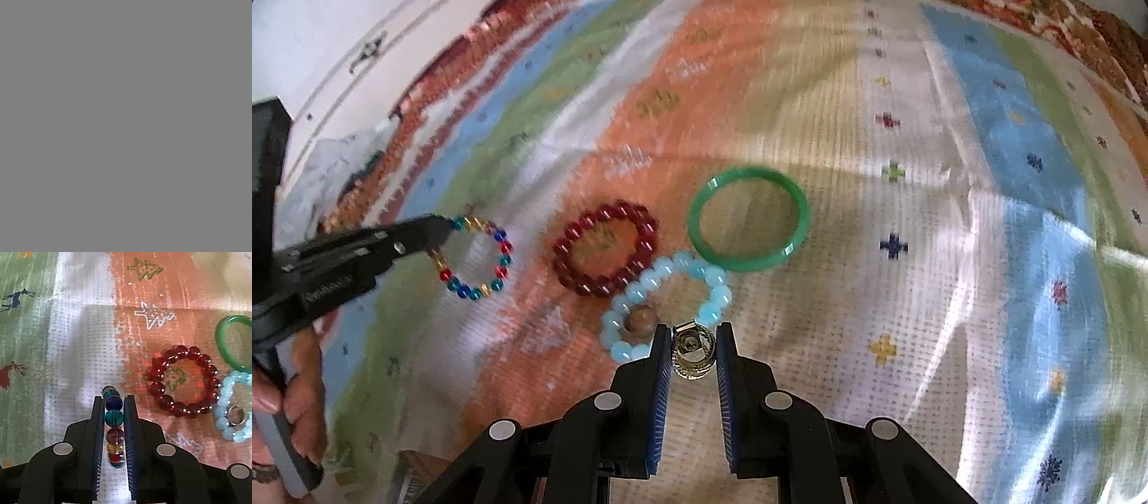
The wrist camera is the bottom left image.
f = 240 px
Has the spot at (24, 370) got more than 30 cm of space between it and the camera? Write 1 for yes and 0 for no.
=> 0
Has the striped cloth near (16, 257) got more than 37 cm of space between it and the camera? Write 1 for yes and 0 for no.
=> 0
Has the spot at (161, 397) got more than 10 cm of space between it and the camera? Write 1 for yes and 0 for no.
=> 1
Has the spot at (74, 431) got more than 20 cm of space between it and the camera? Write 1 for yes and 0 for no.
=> 0
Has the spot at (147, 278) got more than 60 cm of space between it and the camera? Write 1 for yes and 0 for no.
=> 0
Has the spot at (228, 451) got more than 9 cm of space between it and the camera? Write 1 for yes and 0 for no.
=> 1
